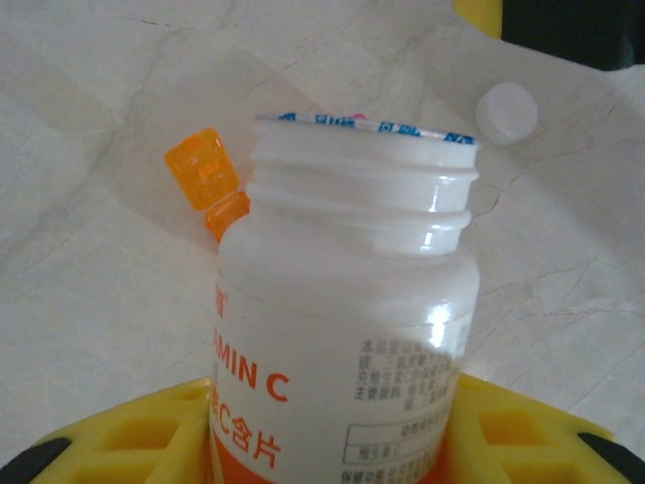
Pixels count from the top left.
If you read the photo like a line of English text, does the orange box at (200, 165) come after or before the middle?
before

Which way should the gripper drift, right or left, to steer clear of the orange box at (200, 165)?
right

